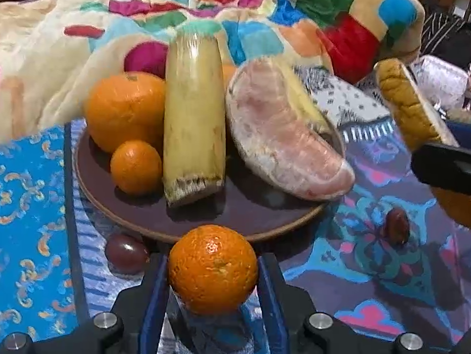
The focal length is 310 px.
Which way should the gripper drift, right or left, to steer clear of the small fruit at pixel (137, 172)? right
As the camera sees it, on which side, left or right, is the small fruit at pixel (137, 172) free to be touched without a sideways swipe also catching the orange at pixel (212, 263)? left
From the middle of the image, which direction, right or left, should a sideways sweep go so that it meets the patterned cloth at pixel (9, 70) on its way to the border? left
